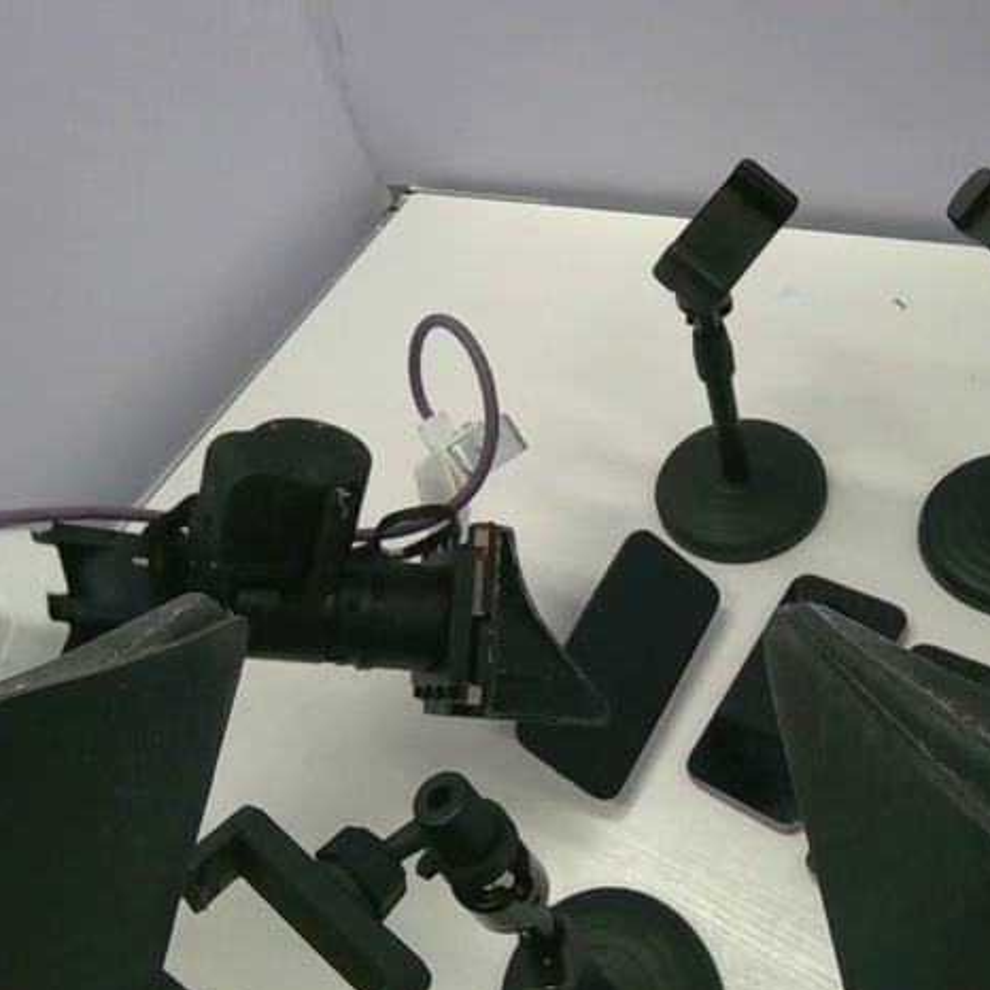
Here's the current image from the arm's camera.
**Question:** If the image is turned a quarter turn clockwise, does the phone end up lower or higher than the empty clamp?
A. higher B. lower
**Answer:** B

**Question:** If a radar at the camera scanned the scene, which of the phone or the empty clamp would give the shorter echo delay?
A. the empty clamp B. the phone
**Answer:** A

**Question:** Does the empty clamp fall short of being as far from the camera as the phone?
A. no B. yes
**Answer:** B

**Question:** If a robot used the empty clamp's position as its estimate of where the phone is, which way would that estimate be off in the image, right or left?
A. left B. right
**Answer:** A

